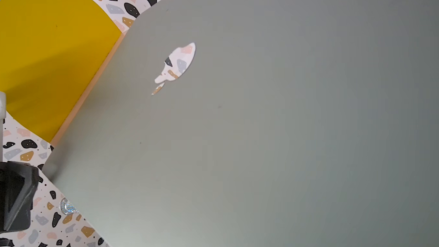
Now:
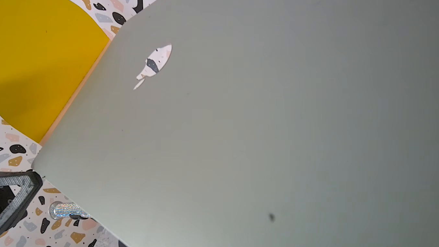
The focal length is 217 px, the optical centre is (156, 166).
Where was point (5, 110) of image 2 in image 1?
[15, 105]
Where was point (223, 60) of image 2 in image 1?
[262, 66]
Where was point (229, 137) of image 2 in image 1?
[275, 167]
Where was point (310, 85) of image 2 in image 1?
[389, 108]
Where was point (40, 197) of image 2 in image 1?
[51, 191]
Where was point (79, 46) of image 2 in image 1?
[90, 40]
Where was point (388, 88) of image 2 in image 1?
out of view
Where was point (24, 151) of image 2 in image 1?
[36, 146]
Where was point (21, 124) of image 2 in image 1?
[30, 122]
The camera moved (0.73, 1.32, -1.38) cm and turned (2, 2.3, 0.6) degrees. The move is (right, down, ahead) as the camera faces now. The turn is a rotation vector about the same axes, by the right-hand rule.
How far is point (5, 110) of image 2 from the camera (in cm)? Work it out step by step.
Same point in image 1: (15, 105)
Lens distortion: small
Corrected for the turn = (15, 105) rotated by (-2, -2.3, -0.6) degrees = (3, 113)
Shift in y = 113 - 110 = 3 px, too small to triangulate
Estimated depth ≈ 30.0 cm
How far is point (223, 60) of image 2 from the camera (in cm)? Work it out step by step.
Same point in image 1: (262, 66)
Lens distortion: small, but non-square pixels can throw off triangulation
Estimated depth ≈ 11.1 cm
